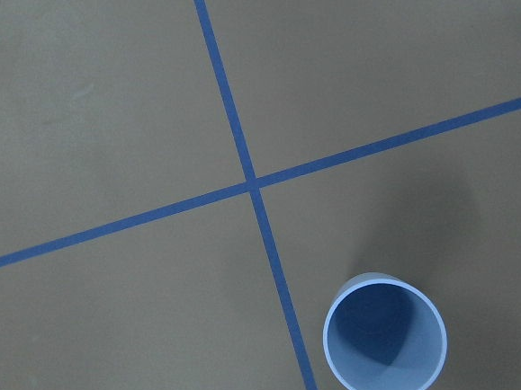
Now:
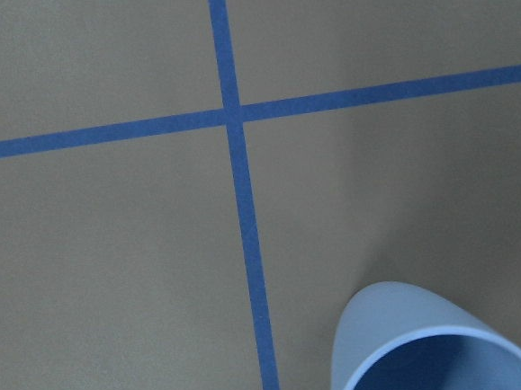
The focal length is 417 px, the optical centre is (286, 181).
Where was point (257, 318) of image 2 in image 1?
[286, 312]
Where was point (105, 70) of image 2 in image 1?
[172, 169]
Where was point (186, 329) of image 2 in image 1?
[242, 325]
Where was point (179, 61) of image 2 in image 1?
[216, 157]
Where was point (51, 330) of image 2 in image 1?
[157, 338]
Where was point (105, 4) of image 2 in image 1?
[168, 131]
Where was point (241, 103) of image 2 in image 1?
[256, 177]
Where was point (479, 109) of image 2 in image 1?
[403, 158]
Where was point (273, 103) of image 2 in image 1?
[276, 174]
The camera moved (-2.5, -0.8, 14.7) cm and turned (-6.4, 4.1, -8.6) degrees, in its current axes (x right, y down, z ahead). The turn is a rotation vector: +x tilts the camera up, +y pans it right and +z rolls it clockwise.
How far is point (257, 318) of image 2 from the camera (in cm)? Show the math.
Same point in image 1: (286, 312)
Lens distortion: small
Without the rotation = (286, 312) rotated by (6.4, -4.1, 8.6) degrees = (241, 259)
Parallax in y = 259 − 318 = -59 px
Pixels from centre = 259 − 181 = 78 px
Depth = (focal length × move down − pixels from centre × move ahead) / parallax = (417 × (-0.8) − 78 × 14.7) / (-59) = (-333.6 − 1146.6) / (-59) = -1480.2 / (-59) = 25.1 cm
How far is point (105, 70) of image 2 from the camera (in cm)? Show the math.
Same point in image 1: (172, 169)
Lens distortion: small
Without the rotation = (172, 169) rotated by (6.4, -4.1, 8.6) degrees = (145, 102)
Parallax in x = 145 − 105 = 40 px
Pixels from centre = 145 − 286 = -141 px
Depth = (focal length × move right − pixels from centre × move ahead) / parallax = (417 × (-2.5) − (-141) × 14.7) / 40 = (-1042.5 − (-2072.7)) / 40 = 1030.2 / 40 = 25.8 cm
